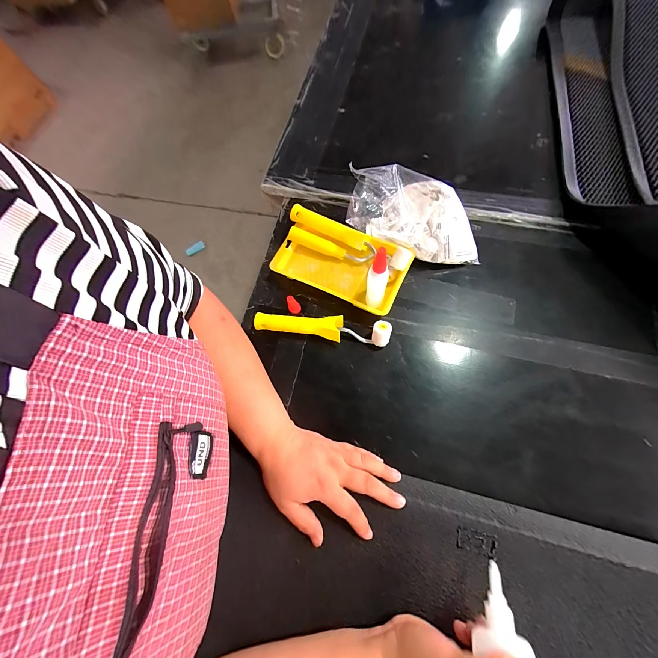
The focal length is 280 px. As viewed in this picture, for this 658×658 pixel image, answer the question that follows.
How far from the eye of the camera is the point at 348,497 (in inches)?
12.53

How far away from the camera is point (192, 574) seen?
0.709 feet

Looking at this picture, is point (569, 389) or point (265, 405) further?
point (569, 389)

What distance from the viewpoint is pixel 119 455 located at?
18.1 cm

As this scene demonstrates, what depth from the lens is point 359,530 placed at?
12.43 inches

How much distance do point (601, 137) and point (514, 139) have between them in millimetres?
142

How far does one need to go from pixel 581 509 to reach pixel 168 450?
0.450 m

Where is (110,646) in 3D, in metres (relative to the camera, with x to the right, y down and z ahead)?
(-0.122, 0.177, 0.158)

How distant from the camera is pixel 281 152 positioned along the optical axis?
579 millimetres

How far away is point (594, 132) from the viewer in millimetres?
519

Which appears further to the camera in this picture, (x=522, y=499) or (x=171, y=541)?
(x=522, y=499)

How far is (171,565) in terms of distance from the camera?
7.78 inches

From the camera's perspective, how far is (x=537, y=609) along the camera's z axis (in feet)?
0.983

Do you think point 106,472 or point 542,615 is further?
point 542,615

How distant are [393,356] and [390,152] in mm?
478

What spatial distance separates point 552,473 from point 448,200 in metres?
0.385

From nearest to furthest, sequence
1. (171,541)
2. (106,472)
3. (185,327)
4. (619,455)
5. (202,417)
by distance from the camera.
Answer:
(106,472) → (171,541) → (202,417) → (185,327) → (619,455)

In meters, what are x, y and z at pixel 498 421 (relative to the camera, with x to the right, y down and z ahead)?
(0.224, 0.122, 0.374)

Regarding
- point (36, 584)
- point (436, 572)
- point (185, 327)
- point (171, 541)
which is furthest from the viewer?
point (436, 572)

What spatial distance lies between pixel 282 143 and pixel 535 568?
751mm

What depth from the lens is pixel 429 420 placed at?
14.94 inches

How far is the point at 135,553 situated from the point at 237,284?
1471mm

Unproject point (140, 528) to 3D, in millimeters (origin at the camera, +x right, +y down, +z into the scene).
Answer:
(-124, 131, 186)
